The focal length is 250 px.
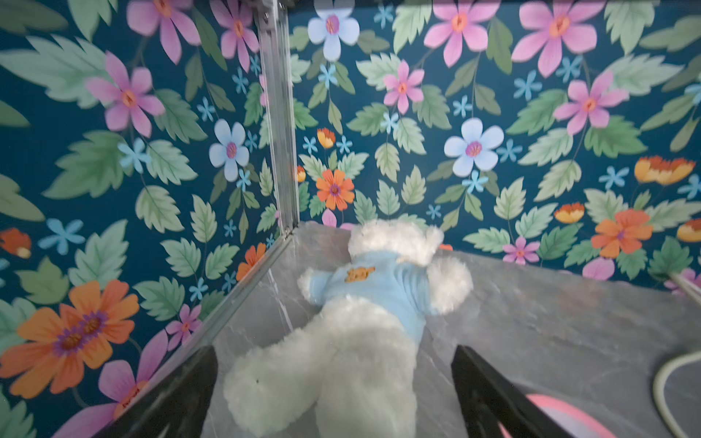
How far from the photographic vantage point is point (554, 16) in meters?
0.321

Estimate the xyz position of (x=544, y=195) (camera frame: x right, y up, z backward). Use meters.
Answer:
(0.345, 0.039, -0.409)

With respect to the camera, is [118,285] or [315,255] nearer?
[118,285]

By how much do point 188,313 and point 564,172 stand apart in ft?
1.987

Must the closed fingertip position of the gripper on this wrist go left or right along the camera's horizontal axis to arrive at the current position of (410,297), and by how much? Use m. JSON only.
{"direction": "right", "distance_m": 0.075}

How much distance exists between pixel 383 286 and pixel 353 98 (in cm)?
32.7

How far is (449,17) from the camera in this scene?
35.4 centimetres

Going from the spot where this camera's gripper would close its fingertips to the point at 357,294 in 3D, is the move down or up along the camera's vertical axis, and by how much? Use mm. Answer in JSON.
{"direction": "down", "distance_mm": 23}

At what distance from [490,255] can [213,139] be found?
1.726 feet

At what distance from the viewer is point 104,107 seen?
231mm

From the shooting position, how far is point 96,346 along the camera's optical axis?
0.822ft

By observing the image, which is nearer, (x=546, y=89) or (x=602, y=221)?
(x=546, y=89)

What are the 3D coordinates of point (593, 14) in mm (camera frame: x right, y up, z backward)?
(322, 244, -309)

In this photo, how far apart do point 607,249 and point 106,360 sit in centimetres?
72.6

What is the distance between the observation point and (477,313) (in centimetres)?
35.2

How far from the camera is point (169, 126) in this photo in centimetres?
29.2

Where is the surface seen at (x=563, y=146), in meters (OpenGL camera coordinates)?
(0.346, 0.106, -0.374)

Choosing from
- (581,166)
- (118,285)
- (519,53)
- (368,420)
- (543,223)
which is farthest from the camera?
(543,223)

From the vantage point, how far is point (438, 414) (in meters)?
0.246

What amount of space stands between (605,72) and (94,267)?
2.120 ft

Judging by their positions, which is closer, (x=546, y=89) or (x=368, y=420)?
(x=368, y=420)

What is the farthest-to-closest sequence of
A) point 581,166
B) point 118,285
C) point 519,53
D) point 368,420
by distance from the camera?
point 581,166
point 519,53
point 118,285
point 368,420

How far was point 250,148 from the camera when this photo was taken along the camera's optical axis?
0.430 m

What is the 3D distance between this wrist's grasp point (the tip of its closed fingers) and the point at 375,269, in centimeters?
19.5

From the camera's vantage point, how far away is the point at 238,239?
0.429 meters

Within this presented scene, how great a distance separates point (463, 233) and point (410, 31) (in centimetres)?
34.0

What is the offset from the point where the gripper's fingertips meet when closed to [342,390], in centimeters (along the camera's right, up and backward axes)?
(0.2, -4.8, -5.7)
